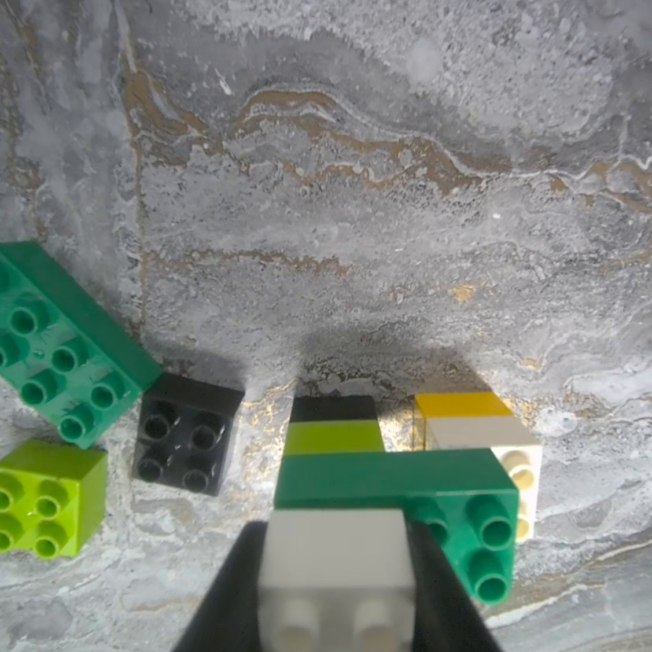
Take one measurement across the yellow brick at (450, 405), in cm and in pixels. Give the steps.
Real size: about 3.1 cm
Edge pixels: (417, 407), (504, 404)
Apparent size = sqrt((504 - 417)^2 + (407 - 404)^2) = 87 px
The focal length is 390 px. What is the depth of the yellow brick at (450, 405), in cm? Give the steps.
Distance = focal length * real size / apparent size = 390 * 3.1 / 87 = 13.9 cm
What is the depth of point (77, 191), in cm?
12.5
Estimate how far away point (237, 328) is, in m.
0.138
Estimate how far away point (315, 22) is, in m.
0.113
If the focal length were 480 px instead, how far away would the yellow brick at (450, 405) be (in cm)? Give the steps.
Distance = focal length * real size / apparent size = 480 * 3.1 / 87 = 17.1 cm
